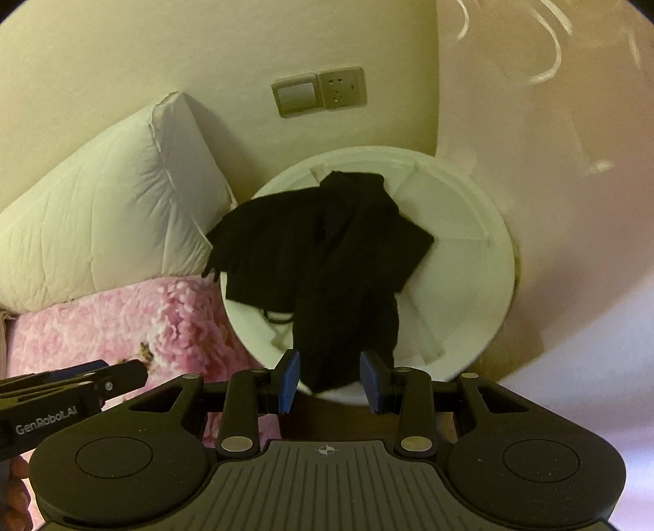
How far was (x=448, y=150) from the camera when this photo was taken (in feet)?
1.714

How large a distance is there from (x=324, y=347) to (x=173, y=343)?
0.289 m

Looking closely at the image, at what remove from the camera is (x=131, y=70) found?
37.1cm

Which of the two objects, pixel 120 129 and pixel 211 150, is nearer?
pixel 120 129

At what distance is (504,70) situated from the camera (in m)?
0.257

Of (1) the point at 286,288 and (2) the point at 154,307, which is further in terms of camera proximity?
(2) the point at 154,307

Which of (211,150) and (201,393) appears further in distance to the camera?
(211,150)

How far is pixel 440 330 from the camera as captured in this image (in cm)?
40.3

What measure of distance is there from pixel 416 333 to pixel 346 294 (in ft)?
0.395

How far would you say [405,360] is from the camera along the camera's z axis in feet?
1.272

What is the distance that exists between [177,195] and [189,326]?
23.8 centimetres

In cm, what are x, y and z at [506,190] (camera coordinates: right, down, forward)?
(27.3, -14.0, 40.1)

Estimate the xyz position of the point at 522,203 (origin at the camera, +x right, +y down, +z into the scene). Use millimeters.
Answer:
(278, -111, 365)

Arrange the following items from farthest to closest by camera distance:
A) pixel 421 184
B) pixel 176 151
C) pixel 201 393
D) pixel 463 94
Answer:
pixel 421 184 > pixel 176 151 > pixel 463 94 > pixel 201 393

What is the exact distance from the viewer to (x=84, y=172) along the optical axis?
39.5cm

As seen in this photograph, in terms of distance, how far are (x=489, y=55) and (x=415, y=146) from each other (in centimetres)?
35.3

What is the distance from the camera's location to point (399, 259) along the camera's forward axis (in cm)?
40.9

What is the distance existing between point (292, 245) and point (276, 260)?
0.033 metres

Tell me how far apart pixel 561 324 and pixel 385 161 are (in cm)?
44.4

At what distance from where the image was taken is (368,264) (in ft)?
1.285

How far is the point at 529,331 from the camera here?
400 mm

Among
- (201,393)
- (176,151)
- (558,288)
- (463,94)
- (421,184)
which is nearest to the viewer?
(201,393)

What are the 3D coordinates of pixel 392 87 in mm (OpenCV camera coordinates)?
(118, -374, 491)
